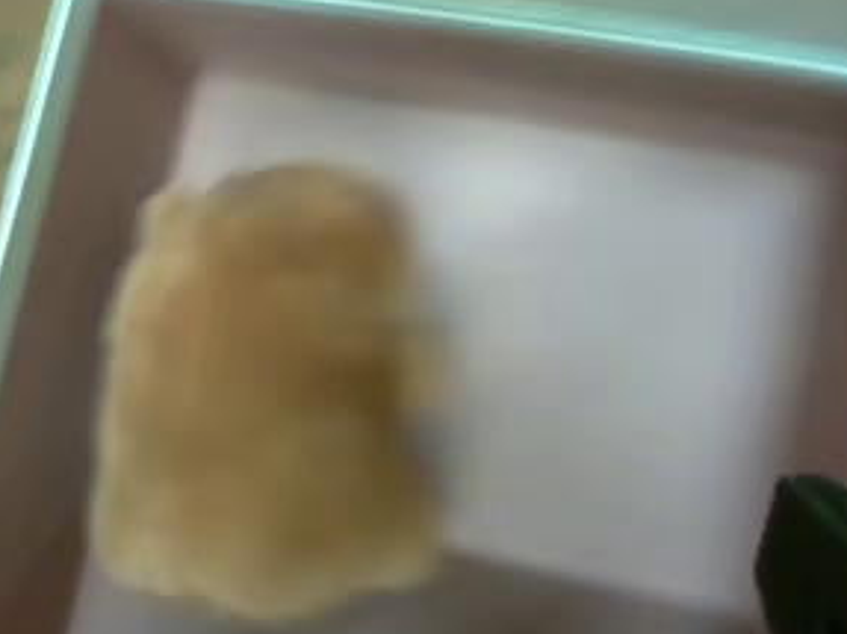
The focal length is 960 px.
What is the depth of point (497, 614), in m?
0.268
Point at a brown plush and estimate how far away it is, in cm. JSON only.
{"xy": [261, 520], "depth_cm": 21.3}
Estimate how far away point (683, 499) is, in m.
0.264
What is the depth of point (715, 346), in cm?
26.9
